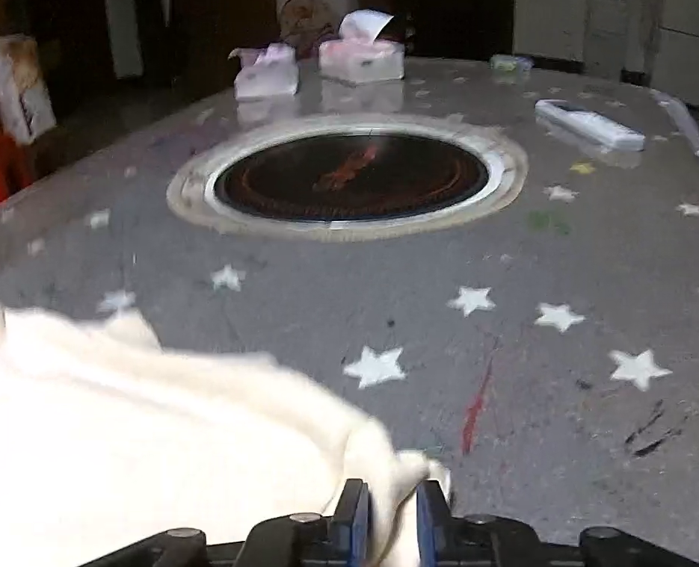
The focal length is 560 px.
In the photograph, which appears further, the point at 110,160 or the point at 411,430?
the point at 110,160

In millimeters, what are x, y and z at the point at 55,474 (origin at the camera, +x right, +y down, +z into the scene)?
(-107, 64, 170)

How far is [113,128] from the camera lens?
11.541 ft

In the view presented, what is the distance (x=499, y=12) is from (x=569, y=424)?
4.878m

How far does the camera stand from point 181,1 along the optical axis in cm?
349.8

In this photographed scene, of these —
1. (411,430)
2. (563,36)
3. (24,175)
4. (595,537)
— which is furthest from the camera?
(563,36)

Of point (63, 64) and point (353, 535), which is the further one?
point (63, 64)

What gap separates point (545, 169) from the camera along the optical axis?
463 millimetres

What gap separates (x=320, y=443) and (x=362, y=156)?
0.383 metres

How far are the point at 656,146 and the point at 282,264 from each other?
17.89 inches

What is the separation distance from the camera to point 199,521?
0.156m

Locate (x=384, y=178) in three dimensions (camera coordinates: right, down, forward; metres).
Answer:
(0.029, -0.089, 0.463)

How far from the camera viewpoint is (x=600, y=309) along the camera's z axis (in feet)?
0.914

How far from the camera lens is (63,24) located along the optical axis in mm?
4039

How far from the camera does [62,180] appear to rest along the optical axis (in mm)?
545

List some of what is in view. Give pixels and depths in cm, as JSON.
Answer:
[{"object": "white remote", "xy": [590, 125], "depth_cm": 54.4}, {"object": "round black hotplate", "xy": [347, 178], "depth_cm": 46.7}]

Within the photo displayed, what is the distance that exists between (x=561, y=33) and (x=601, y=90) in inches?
162.42

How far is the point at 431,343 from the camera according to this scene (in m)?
0.262
